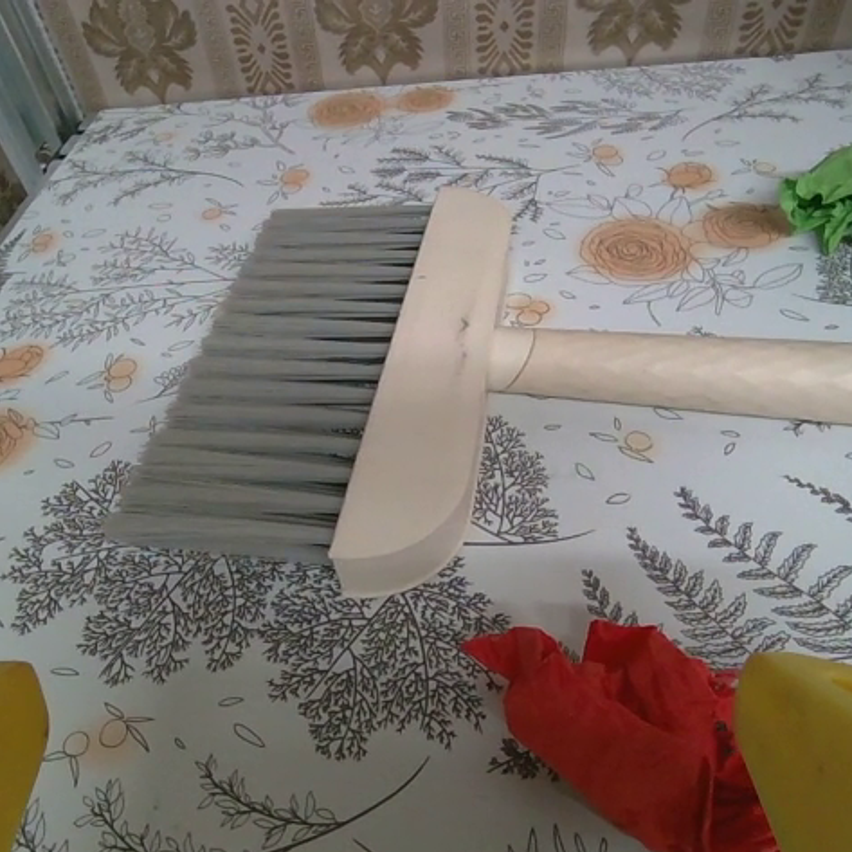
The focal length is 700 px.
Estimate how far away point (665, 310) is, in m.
0.237
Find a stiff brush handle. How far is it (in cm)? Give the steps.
Position in the image: (829, 382)
Endpoints: (717, 411), (720, 339)
Size in pixels = sqrt((720 - 717)**2 + (411 - 339)**2) = 72 px
True size ~ 2.1 cm
Distance from the camera = focal length * true size / size in pixels = 700 * 2.1 / 72 = 20.4 cm
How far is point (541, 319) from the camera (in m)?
0.242
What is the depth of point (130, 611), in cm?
18.7
